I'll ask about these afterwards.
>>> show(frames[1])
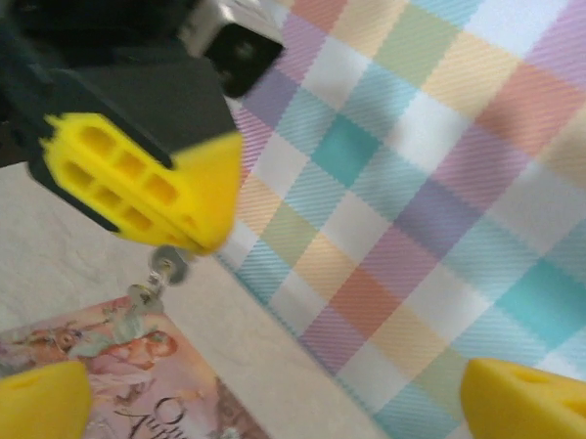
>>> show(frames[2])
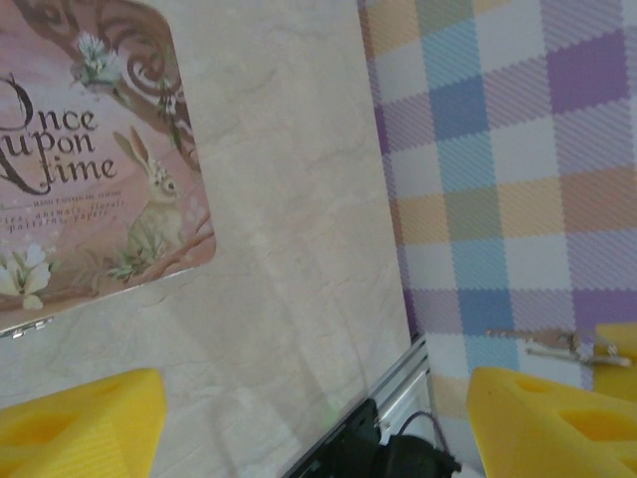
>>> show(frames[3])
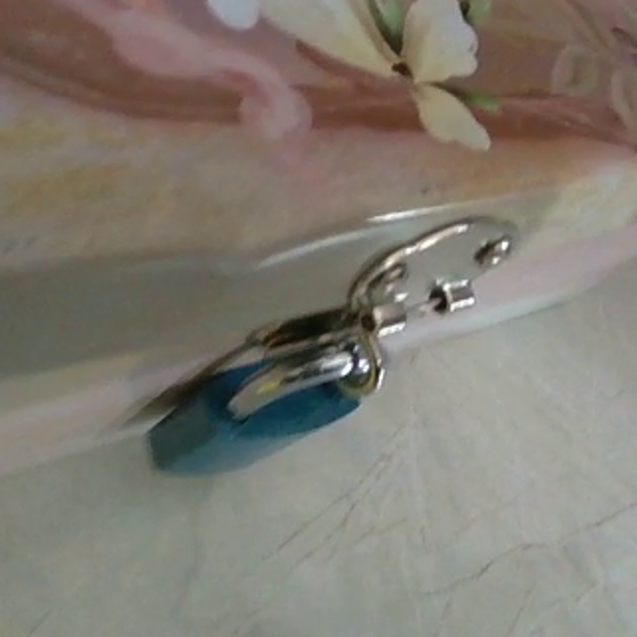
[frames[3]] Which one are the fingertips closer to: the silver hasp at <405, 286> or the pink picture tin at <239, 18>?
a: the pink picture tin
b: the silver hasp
b
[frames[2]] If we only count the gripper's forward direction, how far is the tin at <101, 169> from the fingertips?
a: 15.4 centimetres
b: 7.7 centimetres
a
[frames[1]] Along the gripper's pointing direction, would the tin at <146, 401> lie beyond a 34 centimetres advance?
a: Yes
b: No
b
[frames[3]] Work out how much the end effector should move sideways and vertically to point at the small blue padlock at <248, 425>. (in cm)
Left: 1.7 centimetres; up: 0.4 centimetres.
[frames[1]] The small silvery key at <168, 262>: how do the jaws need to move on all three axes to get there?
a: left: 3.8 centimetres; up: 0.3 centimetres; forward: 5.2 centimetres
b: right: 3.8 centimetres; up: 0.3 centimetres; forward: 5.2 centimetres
a
